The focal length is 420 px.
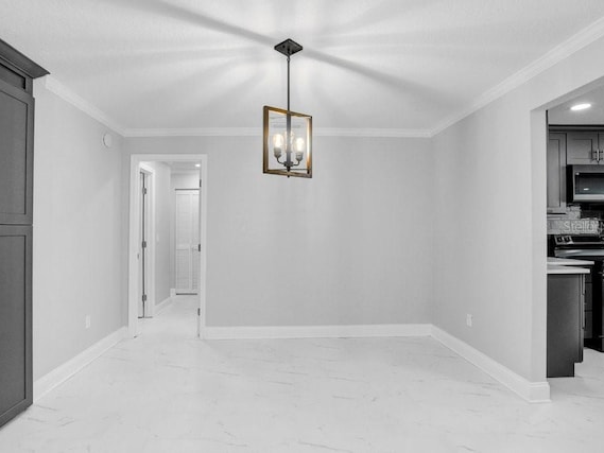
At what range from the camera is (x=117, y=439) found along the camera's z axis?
7.93ft

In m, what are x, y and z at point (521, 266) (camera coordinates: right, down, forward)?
(1.64, 0.30, 3.18)

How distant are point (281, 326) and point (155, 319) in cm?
201

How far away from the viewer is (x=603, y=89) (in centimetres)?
354

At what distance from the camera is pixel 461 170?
13.6ft

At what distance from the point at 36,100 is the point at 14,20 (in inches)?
31.9

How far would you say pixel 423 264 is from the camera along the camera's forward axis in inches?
192

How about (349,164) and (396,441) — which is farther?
(349,164)

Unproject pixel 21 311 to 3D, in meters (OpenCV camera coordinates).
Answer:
(-1.85, 0.56, 2.70)

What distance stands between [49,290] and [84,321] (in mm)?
705

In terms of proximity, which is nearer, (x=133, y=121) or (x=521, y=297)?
(x=521, y=297)

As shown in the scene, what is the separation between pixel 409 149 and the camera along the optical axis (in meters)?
4.88

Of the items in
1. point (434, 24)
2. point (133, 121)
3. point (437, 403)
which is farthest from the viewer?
point (133, 121)

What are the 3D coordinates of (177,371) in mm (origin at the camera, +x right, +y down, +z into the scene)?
(-1074, 1257, 3574)

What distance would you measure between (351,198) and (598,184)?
104 inches

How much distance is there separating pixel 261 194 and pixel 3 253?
8.76 ft

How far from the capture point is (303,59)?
2.85 m

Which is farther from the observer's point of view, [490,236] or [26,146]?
[490,236]

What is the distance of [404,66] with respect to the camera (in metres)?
2.98

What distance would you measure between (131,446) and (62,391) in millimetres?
1105

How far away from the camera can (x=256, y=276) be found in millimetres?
4714

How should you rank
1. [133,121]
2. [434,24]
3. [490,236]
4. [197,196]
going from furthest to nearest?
[197,196]
[133,121]
[490,236]
[434,24]

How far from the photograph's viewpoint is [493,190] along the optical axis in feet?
11.7
